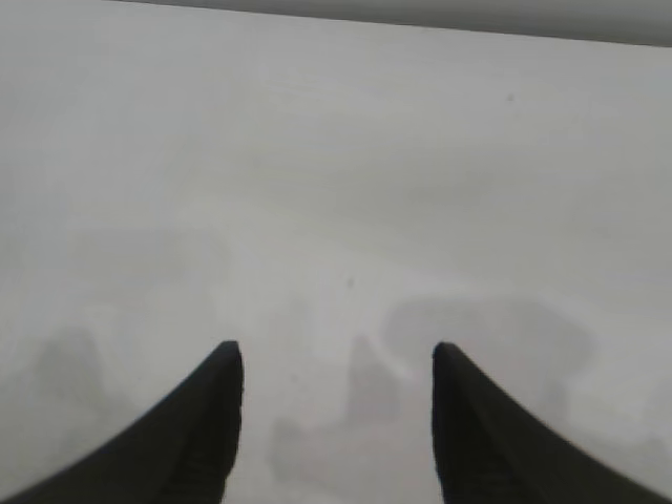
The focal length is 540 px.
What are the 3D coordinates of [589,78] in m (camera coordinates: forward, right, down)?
(0.259, 0.119, -0.077)

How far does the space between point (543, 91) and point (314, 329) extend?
0.158 metres

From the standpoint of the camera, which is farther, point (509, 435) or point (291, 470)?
point (291, 470)

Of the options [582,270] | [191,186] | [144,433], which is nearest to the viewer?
[144,433]

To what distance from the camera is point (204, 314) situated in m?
0.265

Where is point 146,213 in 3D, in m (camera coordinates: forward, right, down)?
(0.291, -0.104, -0.015)

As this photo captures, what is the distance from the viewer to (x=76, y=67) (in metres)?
0.339

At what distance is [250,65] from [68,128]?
116 millimetres

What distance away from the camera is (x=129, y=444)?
79 millimetres

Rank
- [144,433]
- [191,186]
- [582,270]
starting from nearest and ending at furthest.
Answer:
[144,433]
[582,270]
[191,186]

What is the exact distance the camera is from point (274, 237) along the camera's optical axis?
0.882 feet

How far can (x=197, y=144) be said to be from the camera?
0.298m

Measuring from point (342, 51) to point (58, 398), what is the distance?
0.232 metres

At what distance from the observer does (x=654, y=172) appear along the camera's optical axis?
23.7cm

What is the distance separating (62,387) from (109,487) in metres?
0.236

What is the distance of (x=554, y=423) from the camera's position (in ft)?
0.709

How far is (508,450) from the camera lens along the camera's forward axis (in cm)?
7.9

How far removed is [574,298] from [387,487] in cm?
11.1

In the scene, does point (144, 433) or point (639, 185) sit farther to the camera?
point (639, 185)

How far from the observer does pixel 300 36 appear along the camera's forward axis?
0.306 metres

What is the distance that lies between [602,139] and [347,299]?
5.41 inches

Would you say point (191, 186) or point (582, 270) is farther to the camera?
point (191, 186)

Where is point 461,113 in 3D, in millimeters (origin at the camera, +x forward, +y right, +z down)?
(267, 60, -63)
